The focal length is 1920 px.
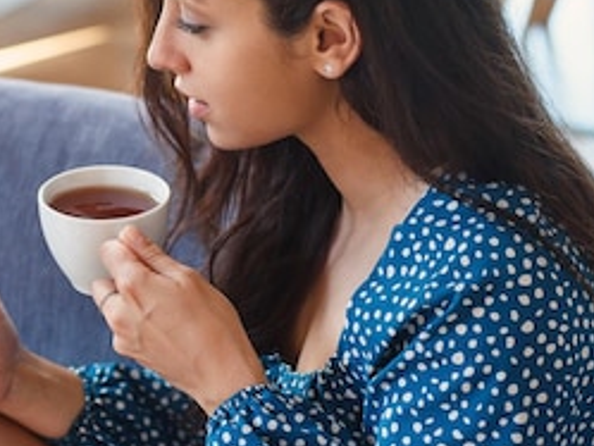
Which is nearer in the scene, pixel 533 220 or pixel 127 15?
pixel 533 220

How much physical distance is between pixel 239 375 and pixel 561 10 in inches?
124

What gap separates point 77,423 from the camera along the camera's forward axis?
64.5 inches

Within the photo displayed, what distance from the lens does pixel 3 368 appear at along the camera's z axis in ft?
5.30

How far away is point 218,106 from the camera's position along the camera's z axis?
4.73ft

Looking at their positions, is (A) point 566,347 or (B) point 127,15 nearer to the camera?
(A) point 566,347

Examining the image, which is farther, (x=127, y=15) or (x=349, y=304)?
(x=127, y=15)

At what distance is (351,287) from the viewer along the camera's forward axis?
5.17 ft

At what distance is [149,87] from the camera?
64.7 inches

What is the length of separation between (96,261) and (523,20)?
3.00 meters

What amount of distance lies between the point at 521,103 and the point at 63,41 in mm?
2896

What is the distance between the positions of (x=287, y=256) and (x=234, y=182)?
0.27ft

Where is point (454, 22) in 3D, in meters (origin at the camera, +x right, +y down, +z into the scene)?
(0.11, -0.15, 1.40)

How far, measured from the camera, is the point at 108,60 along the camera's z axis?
13.5 feet

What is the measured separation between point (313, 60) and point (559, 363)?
0.28 metres

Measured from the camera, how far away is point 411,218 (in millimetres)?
1436

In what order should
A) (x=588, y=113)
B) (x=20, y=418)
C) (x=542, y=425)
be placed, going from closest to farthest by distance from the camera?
(x=542, y=425)
(x=20, y=418)
(x=588, y=113)

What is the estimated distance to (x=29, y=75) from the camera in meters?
4.03

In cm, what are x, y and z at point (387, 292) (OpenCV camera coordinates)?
(7, 5, 141)

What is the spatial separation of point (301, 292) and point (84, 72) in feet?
8.05

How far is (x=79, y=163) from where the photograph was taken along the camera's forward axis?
181 centimetres

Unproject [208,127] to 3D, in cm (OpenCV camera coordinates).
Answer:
(-7, -7, 147)

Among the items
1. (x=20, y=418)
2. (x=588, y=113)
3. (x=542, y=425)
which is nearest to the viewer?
(x=542, y=425)
